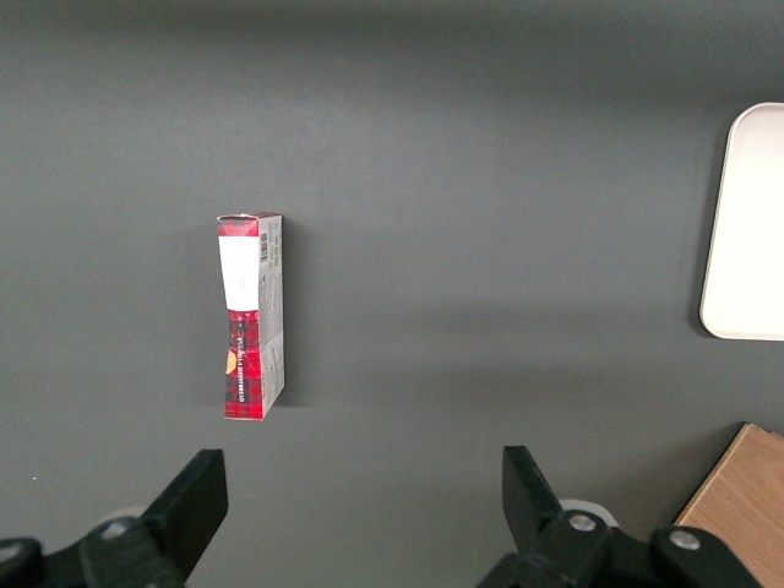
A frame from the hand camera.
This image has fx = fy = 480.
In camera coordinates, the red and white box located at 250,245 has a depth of 0.434 m.
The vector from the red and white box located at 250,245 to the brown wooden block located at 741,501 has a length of 0.611 m.
